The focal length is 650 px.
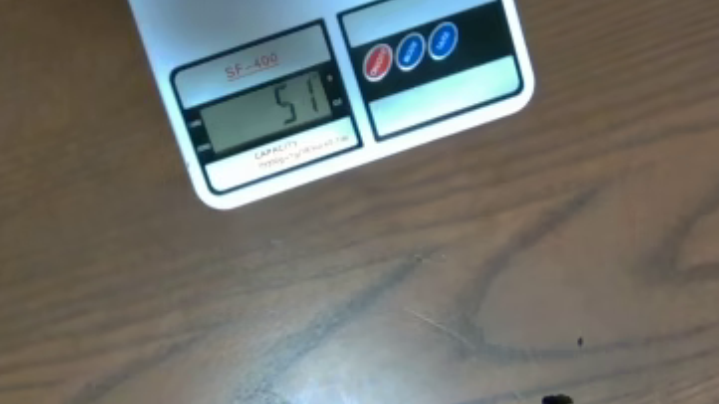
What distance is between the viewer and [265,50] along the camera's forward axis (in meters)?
0.27

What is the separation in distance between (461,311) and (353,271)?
0.05 m

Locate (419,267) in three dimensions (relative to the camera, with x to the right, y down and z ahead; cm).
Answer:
(2.6, 3.0, 29.5)

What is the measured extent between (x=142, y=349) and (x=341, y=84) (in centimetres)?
14.6

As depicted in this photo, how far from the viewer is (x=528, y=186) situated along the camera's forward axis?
30.1 centimetres

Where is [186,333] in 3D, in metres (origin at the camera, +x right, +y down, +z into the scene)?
(-0.078, 0.059, 0.282)

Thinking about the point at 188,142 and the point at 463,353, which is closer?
the point at 188,142

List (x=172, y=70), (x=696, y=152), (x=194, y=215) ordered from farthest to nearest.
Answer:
(x=696, y=152) → (x=194, y=215) → (x=172, y=70)

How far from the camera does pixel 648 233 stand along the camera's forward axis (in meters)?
0.31

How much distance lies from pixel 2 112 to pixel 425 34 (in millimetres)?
187

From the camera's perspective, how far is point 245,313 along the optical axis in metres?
0.28

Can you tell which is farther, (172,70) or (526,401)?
(526,401)

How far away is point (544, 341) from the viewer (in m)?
0.30

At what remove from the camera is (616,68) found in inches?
12.02

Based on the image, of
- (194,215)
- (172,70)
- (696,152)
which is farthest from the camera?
(696,152)

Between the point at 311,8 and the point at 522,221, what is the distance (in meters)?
0.13

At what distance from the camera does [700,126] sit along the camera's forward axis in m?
0.31

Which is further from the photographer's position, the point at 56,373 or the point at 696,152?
the point at 696,152

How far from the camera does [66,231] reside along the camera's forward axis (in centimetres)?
27.6

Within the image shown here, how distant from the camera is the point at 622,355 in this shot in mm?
305

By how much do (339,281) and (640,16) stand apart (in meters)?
0.18

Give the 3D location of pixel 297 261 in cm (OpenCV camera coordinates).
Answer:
(-2.8, 2.7, 28.8)

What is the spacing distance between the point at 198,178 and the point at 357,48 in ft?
0.28
